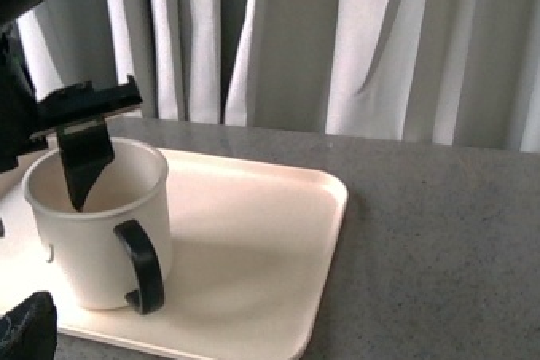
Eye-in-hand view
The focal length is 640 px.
The mug, relative to the gripper: left side or right side? Format: JSON
Answer: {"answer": "left"}
How much more forward travel do the fingers need to be level with the mug in cm? A rough figure will do. Format: JSON
Answer: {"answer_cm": 24}
